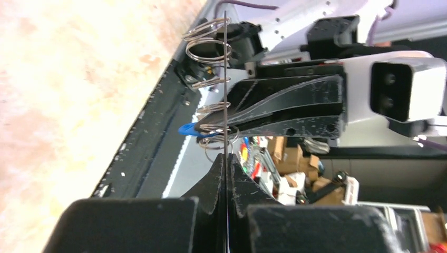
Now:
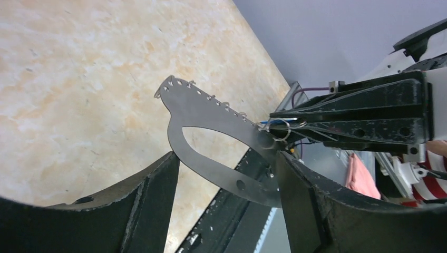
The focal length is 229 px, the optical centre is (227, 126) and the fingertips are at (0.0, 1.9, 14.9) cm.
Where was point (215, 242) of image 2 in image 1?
[128, 186]
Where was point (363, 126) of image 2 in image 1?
[294, 124]
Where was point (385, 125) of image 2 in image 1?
[313, 123]
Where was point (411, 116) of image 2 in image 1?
[336, 112]
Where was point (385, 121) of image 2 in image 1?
[313, 119]
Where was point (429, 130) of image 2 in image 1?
[345, 120]
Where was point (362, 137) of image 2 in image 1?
[293, 135]
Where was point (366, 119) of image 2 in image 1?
[296, 118]
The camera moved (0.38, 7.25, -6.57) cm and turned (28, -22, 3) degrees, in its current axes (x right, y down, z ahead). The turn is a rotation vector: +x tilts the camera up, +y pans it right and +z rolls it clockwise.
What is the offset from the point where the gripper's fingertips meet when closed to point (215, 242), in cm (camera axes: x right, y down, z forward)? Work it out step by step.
Same point in image 1: (128, 186)
Lens distortion: small
Without the rotation = (128, 186) rotated by (-28, 22, -3) degrees = (216, 327)
Parallax in y = 327 − 242 = 85 px
Pixels from centre = 327 − 126 = 201 px
Depth = (focal length × move down − pixels from centre × move ahead) ÷ parallax = (229 × 7.25 − 201 × (-6.57)) ÷ 85 = (1660.25 − (-1320.57)) ÷ 85 = 2980.82 ÷ 85 = 35.1 cm
Right of the camera ≈ -1.8 cm
Down from the camera ≈ 18.0 cm
Offset = (right, down, depth) − fingertips = (-1.8, 18.0, 35.1) − (0.0, 1.9, 14.9) = (-1.8, 16.1, 20.2) cm
Between the fingers? no
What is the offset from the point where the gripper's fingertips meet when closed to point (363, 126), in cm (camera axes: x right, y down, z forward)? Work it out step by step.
Same point in image 1: (294, 124)
Lens distortion: small
Without the rotation = (294, 124) rotated by (-28, 22, -3) degrees = (433, 254)
Parallax in y = 254 − 126 = 128 px
Pixels from centre = 254 − 126 = 128 px
Depth = (focal length × move down − pixels from centre × move ahead) ÷ parallax = (229 × 7.25 − 128 × (-6.57)) ÷ 128 = (1660.25 − (-840.96)) ÷ 128 = 2501.21 ÷ 128 = 19.5 cm
Right of the camera ≈ 11.8 cm
Down from the camera ≈ 0.0 cm
Offset = (right, down, depth) − fingertips = (11.8, 0.0, 19.5) − (0.0, 1.9, 14.9) = (11.8, -1.9, 4.6) cm
Between the fingers? no
